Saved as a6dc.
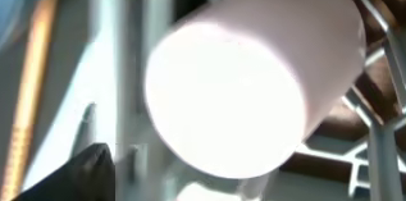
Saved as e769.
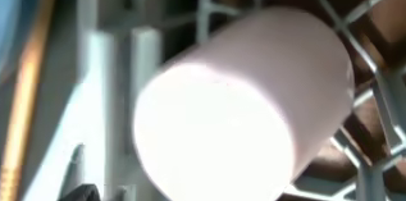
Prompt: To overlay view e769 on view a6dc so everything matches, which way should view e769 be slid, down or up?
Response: up

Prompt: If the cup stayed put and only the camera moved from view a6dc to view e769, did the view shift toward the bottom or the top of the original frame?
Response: the top

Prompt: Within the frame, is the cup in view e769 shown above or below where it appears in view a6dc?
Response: below

